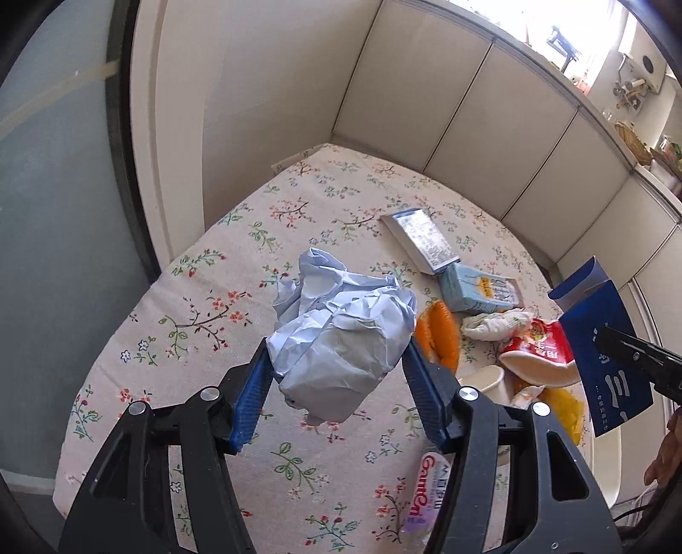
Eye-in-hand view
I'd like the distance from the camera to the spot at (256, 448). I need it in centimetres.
14.7 cm

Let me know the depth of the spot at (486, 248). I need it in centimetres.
38.0 cm

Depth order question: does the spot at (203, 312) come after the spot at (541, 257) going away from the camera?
no

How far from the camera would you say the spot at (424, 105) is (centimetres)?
75.8 cm

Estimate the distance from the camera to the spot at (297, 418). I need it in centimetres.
17.0 cm

